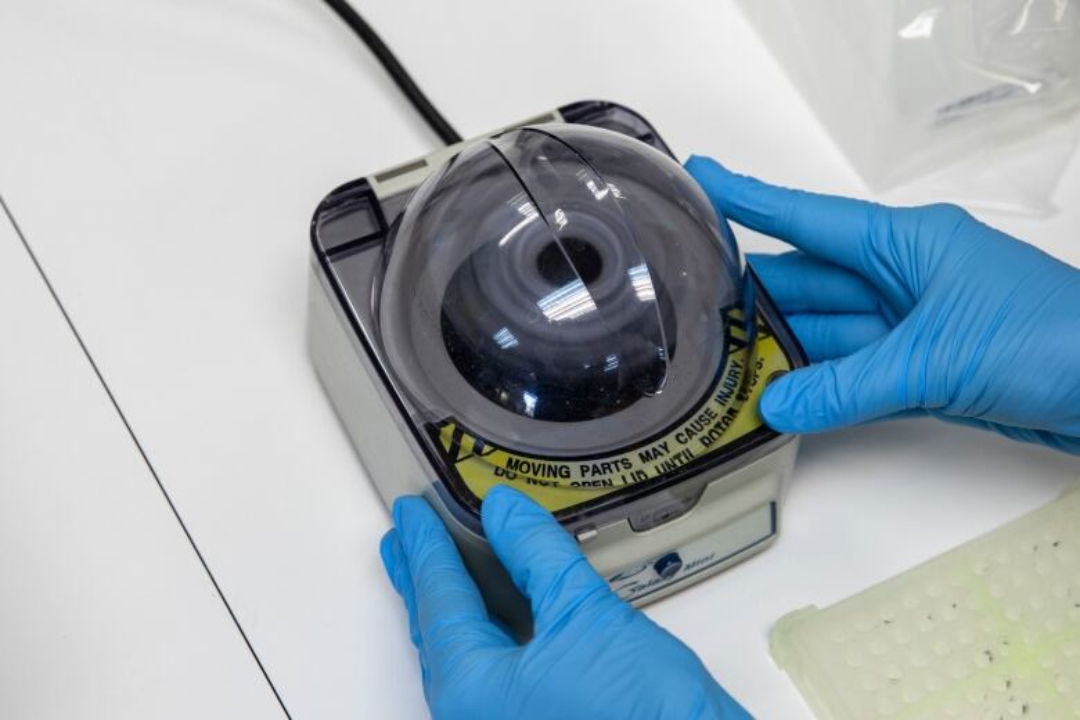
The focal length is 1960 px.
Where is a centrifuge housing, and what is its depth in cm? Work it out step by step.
Position in the image: (558, 348)
Opposite edges: (355, 182), (774, 535)
Size in pixels = √((774 − 355)² + (535 − 182)²) = 548 px
Actual size ≈ 17.6 cm
Depth = focal length × actual size / size in pixels = 1960 × 17.6 / 548 = 62.9 cm
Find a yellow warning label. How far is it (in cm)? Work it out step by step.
Position in the image: (633, 461)
Opposite edges: (467, 486), (791, 367)
Size in pixels = √((791 − 467)² + (486 − 367)²) = 345 px
Actual size ≈ 10.9 cm
Depth = focal length × actual size / size in pixels = 1960 × 10.9 / 345 = 61.9 cm
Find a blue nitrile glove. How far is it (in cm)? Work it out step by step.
Position in the image: (911, 313)
Opposite edges: (687, 169), (1077, 388)
Size in pixels = √((1077 − 687)² + (388 − 169)²) = 447 px
Actual size ≈ 14.9 cm
Depth = focal length × actual size / size in pixels = 1960 × 14.9 / 447 = 65.3 cm
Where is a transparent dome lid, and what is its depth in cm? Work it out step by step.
Position in the image: (560, 291)
Opposite edges: (380, 308), (745, 277)
Size in pixels = √((745 − 380)² + (308 − 277)²) = 366 px
Actual size ≈ 11.7 cm
Depth = focal length × actual size / size in pixels = 1960 × 11.7 / 366 = 62.7 cm
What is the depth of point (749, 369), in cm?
64.2
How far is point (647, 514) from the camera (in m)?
0.620
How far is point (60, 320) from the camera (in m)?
0.711
